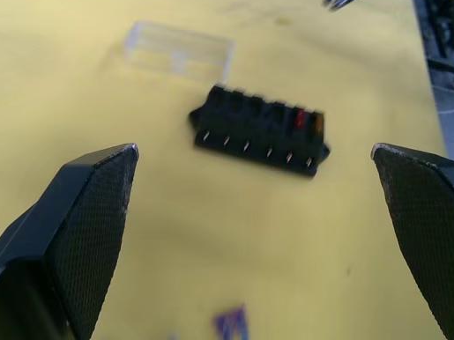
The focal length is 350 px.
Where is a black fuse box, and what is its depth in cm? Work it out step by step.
Location: (274, 133)
Endpoints: (252, 160), (267, 102)
Apparent size = sqrt((267 - 252)^2 + (160 - 102)^2) = 60 px
Actual size ≈ 4.3 cm
Distance = focal length * actual size / apparent size = 350 * 4.3 / 60 = 25.1 cm
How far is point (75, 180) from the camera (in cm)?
7.0
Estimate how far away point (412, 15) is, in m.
0.451
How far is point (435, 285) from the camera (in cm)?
7.2
